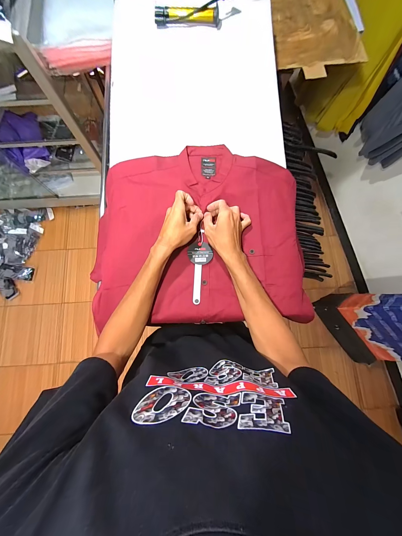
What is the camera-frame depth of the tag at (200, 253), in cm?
49.5
